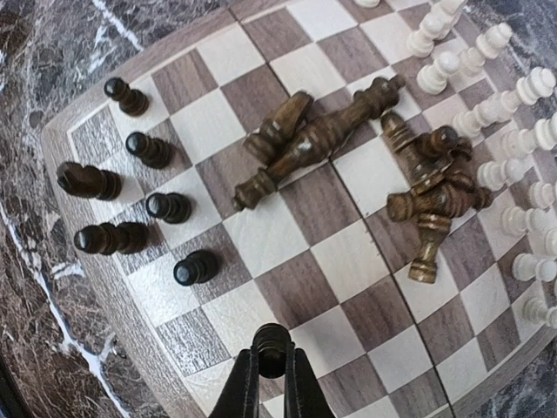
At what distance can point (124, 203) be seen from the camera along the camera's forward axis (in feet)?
0.468

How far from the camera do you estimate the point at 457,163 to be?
126 millimetres

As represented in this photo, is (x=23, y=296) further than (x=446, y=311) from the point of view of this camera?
Yes

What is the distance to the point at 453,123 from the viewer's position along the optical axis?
134mm

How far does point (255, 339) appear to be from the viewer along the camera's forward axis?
0.340 feet

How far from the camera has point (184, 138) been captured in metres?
0.142

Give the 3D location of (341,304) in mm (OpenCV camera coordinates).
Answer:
(34, 45, 134)

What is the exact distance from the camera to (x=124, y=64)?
14.7cm

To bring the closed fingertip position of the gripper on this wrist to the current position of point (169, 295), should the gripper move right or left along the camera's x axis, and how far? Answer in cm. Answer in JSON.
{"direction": "left", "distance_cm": 5.1}

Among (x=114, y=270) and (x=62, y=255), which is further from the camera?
(x=62, y=255)

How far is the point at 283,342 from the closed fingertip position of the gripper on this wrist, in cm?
0.8

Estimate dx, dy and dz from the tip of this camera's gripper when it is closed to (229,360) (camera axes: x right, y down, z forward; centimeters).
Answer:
(-2.1, 2.3, 4.2)

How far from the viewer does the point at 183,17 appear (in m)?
0.175

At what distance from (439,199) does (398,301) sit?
53mm

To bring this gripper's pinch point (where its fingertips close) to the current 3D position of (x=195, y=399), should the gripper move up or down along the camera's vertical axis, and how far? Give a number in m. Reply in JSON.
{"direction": "down", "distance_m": 0.050}

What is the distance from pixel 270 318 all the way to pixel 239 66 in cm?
12.7

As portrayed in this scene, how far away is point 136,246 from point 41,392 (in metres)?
0.184

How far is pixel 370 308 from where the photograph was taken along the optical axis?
0.436 feet

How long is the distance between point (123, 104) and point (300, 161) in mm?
95

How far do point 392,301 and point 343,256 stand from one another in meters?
0.034

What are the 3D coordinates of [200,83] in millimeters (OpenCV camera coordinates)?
(-36, -66, 144)

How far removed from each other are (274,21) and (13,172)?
222 millimetres

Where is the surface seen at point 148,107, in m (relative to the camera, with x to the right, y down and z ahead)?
(-0.065, -0.055, 0.145)

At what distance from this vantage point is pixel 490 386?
125 mm
